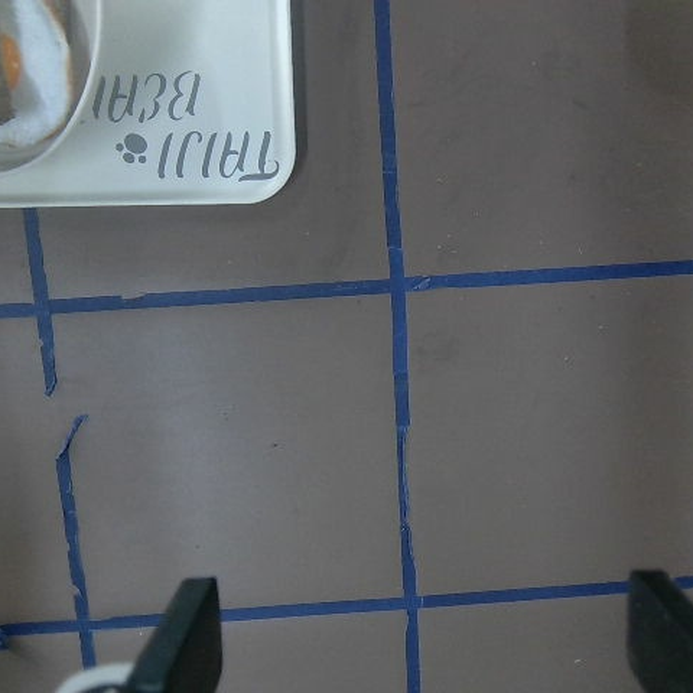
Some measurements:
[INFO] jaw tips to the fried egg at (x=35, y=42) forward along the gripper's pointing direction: 30 centimeters
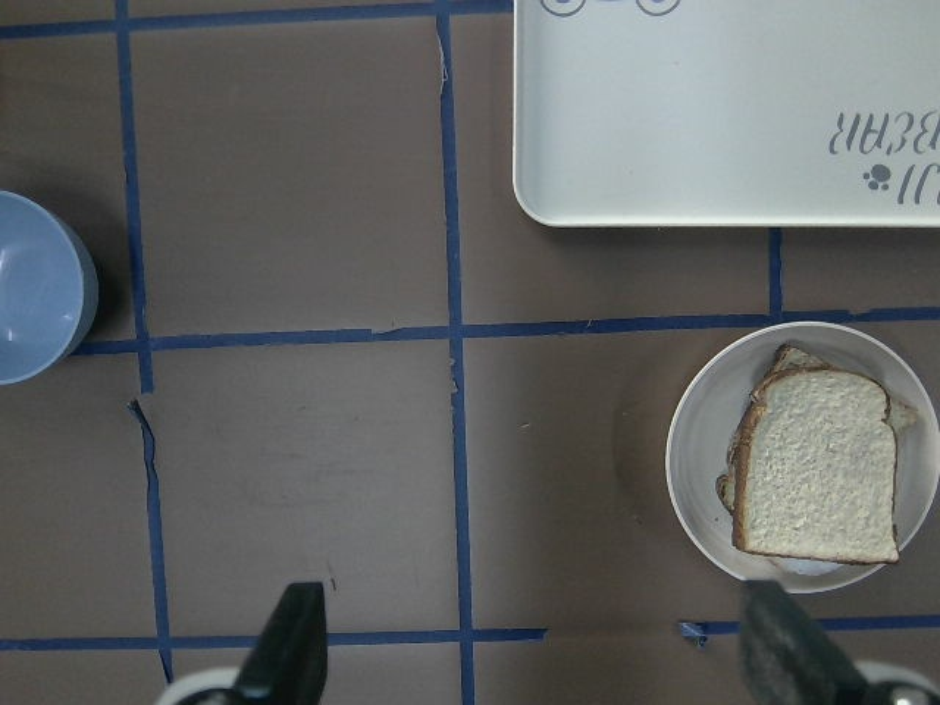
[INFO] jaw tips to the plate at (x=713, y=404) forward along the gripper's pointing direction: 35 centimeters
